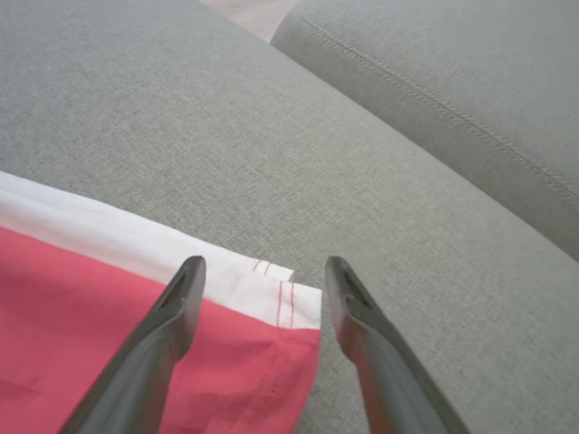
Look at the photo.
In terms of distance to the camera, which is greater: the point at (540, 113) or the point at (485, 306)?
The point at (540, 113).

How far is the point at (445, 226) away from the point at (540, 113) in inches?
10.7 in.

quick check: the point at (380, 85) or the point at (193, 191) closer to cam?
The point at (193, 191).

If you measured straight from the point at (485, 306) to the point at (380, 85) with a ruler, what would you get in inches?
10.7 in.

